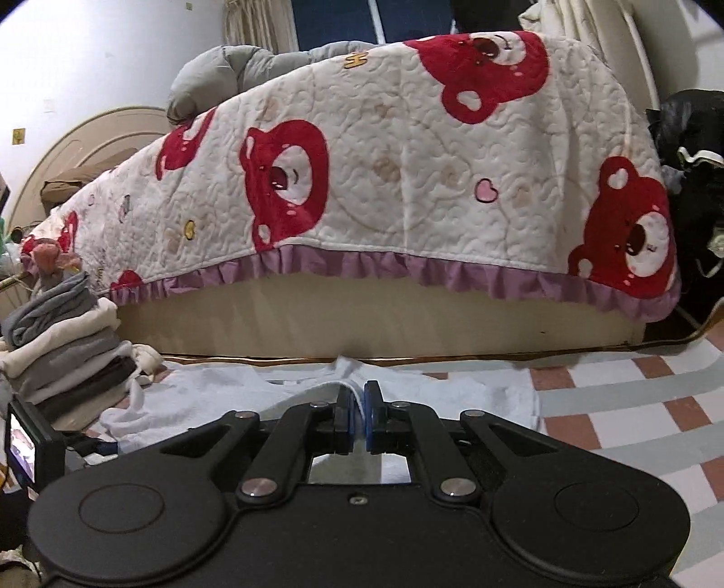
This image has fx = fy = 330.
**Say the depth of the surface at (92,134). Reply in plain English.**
The surface at (92,134) is at a depth of 1124 mm.

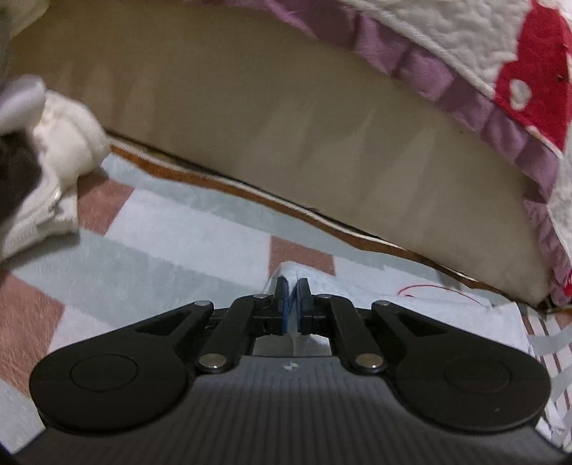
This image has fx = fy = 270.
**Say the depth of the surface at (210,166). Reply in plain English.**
The surface at (210,166) is at a depth of 282 mm.

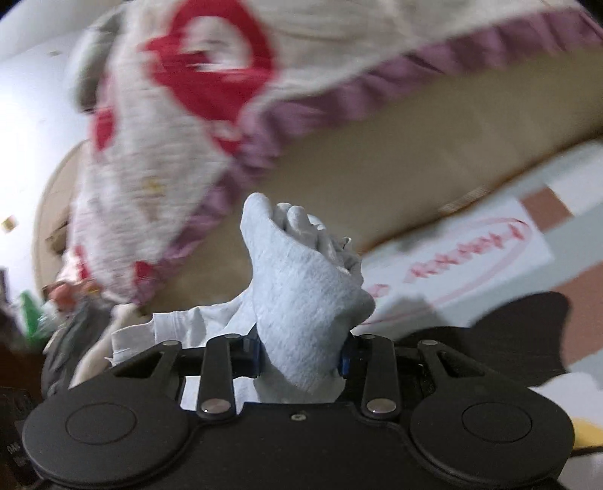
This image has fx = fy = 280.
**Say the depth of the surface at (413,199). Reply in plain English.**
The surface at (413,199) is at a depth of 349 mm.

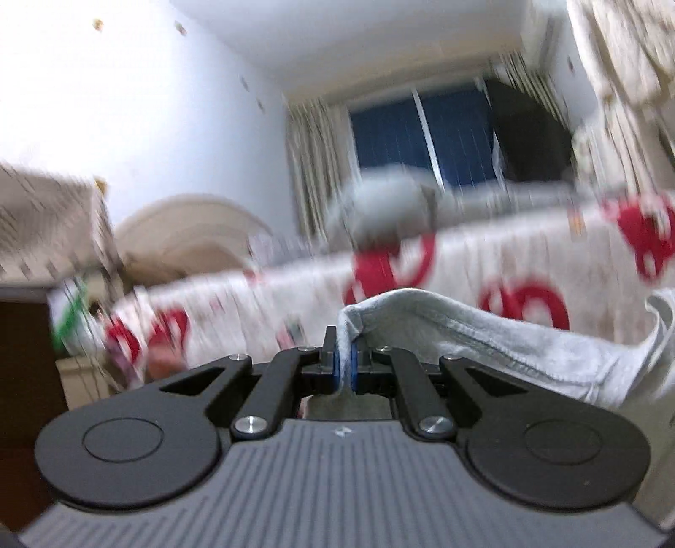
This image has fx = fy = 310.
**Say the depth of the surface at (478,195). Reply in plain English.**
The surface at (478,195) is at a depth of 801 mm.

